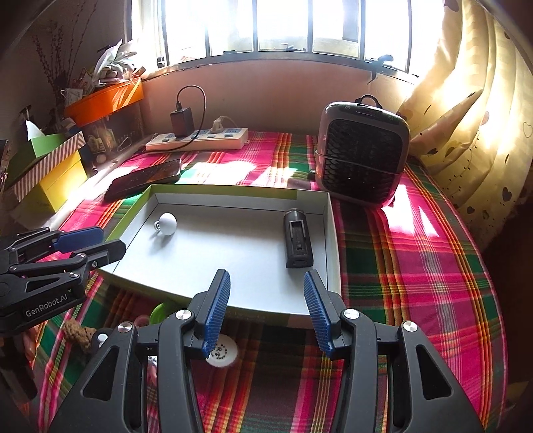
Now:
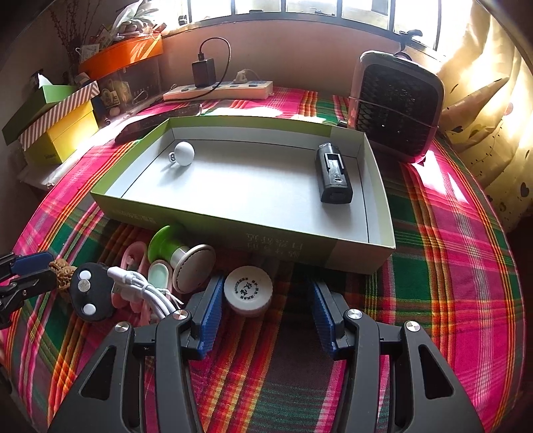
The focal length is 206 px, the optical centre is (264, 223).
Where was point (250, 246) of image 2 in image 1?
[226, 316]
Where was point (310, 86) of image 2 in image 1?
[285, 127]
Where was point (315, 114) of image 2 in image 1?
[287, 164]
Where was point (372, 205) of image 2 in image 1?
[331, 268]
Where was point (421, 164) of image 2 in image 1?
[391, 205]
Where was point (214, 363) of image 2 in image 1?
[207, 400]
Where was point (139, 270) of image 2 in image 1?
hidden
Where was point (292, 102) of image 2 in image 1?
[266, 151]
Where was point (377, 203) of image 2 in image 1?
[334, 267]
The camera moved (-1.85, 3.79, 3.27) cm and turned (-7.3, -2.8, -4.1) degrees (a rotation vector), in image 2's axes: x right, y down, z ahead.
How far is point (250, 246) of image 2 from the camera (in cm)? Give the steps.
In image 1: (226, 316)
Lens distortion: too large to triangulate
Estimated depth ≈ 12.9 cm
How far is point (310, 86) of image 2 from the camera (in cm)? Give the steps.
In image 1: (285, 127)
Lens distortion: too large to triangulate
Estimated depth ≈ 43.7 cm
